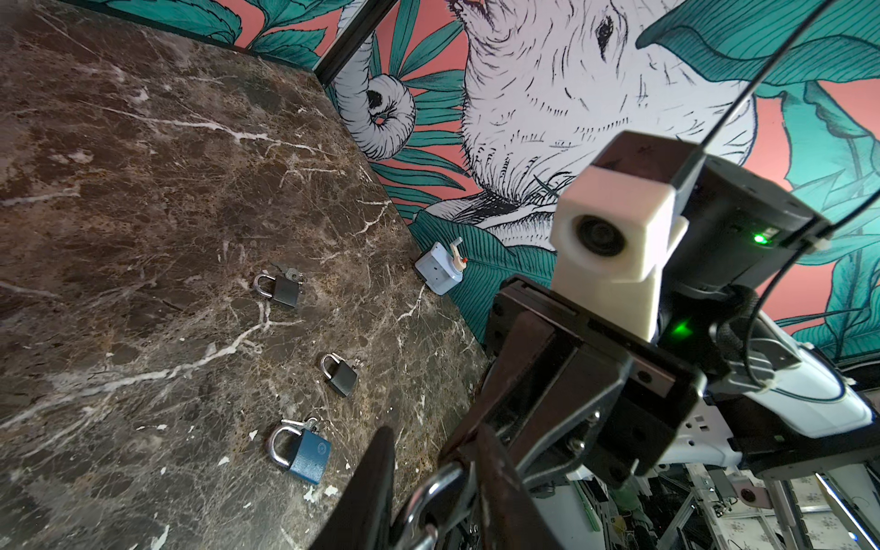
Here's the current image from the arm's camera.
If objects were handed over in order from the top of the image to the bottom, which of the blue padlock at (307, 464) or the black padlock at (343, 376) would be handed over last?
The blue padlock.
Would pushing the black padlock at (343, 376) toward the gripper mean moving it leftward in the camera's view?
No.
If the blue padlock at (307, 464) were pushed farther away from the gripper in the camera view, which side of the gripper would it end up on, left or right?
Left.
